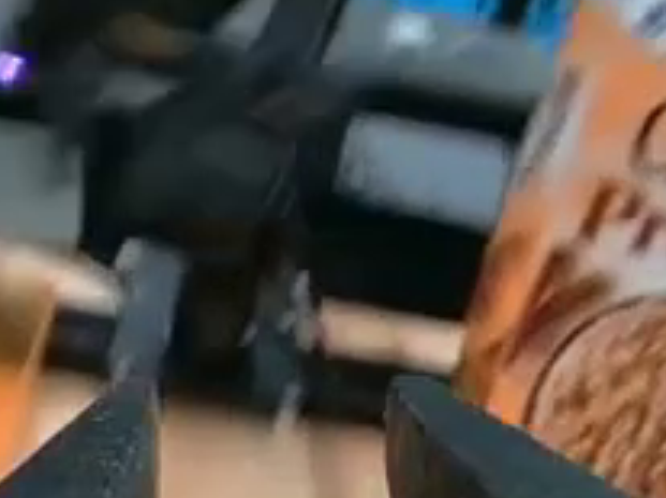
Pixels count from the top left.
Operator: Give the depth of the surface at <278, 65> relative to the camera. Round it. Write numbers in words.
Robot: Seventeen inches.
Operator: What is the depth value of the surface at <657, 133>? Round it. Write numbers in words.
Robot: Twenty-one inches.
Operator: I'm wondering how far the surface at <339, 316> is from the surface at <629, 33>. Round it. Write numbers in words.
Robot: Fourteen inches.
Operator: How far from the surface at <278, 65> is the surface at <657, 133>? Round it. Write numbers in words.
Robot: Eight inches.
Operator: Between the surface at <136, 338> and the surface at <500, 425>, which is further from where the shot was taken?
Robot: The surface at <136, 338>.
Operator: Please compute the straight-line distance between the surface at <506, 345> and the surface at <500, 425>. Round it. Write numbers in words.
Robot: Nineteen inches.
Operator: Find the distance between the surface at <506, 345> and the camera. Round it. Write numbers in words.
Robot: Twenty-three inches.
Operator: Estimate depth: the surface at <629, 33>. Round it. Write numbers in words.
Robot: Twenty inches.
